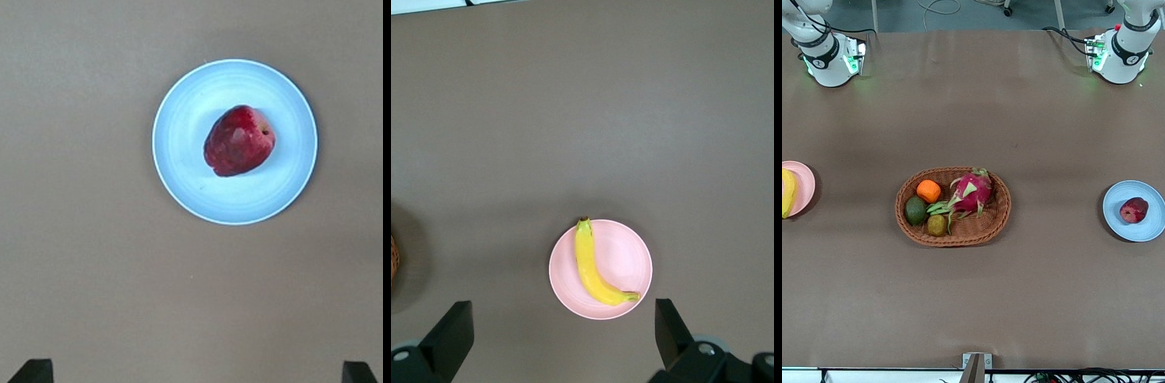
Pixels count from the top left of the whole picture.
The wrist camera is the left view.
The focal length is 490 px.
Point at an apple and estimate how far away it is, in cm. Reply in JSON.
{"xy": [240, 140], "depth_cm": 53.5}
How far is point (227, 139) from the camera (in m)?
0.540
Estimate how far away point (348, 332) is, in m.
0.652
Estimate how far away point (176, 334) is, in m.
0.670
